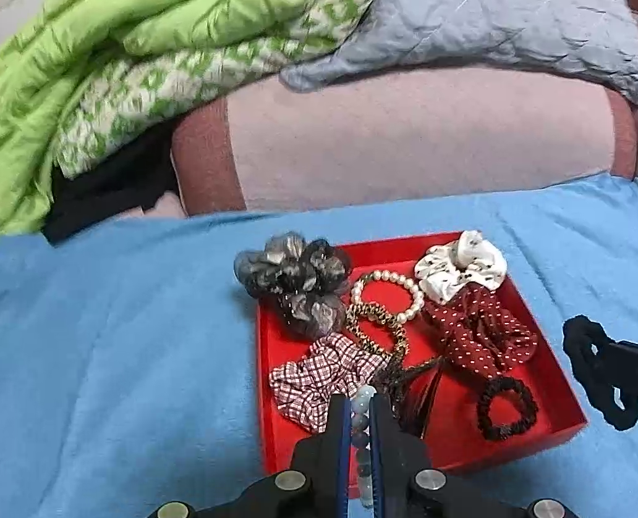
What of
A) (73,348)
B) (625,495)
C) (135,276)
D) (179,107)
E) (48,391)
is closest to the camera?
(625,495)

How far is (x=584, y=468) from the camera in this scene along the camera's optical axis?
0.207 meters

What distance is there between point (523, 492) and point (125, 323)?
0.406 metres

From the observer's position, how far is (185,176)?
524 millimetres

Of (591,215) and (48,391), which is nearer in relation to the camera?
(48,391)

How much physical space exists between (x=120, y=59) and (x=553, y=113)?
0.668 metres

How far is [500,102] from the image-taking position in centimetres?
48.2

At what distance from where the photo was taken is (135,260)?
447mm

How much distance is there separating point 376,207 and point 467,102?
205mm

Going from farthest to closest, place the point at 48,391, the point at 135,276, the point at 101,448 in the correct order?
the point at 135,276 > the point at 48,391 > the point at 101,448

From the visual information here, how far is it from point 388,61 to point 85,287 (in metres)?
0.482

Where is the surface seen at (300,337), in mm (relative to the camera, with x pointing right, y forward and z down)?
(-17, 336, 70)

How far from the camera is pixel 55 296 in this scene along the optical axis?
40.4 cm

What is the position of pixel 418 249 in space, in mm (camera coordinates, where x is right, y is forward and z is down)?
(104, 387, -11)

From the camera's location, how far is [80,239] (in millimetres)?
483

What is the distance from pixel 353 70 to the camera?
0.454 meters

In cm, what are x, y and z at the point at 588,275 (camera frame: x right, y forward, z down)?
(30.9, 35.9, 1.0)

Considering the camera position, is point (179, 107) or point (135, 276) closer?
point (135, 276)

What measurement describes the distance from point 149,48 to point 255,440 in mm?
507

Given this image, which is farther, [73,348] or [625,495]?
[73,348]

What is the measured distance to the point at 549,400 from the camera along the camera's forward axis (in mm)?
253

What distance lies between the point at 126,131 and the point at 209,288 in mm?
271

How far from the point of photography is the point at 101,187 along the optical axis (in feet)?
1.709
